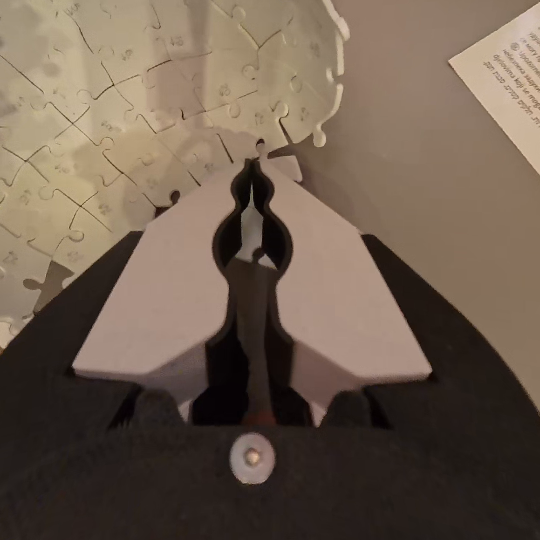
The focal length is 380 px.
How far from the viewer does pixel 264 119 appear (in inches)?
5.00

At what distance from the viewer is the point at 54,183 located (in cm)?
12.2

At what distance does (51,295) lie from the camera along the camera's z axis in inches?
4.99

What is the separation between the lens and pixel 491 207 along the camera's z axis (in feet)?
0.421

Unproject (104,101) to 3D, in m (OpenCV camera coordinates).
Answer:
(-0.057, -0.058, 0.117)

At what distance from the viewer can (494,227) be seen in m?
0.129

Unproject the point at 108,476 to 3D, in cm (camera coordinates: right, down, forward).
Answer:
(-2.1, 2.5, 5.3)

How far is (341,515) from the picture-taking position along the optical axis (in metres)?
0.052

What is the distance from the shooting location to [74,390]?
0.211 feet

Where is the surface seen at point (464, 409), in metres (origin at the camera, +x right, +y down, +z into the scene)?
(0.030, 0.021, 0.066)

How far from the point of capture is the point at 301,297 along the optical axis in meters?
0.081

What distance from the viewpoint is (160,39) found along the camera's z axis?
105 mm

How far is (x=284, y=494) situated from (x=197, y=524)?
0.011 m
